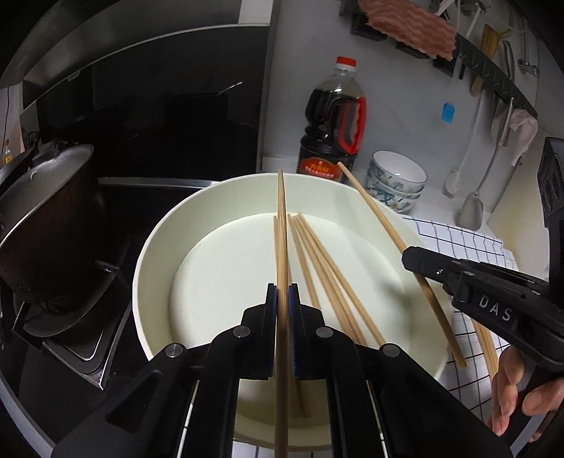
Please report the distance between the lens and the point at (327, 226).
30 centimeters.
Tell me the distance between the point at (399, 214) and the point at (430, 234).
7 centimeters.
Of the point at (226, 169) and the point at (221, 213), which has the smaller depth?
The point at (221, 213).
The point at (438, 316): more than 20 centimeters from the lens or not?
Nope.
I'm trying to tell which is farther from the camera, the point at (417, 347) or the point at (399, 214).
The point at (399, 214).
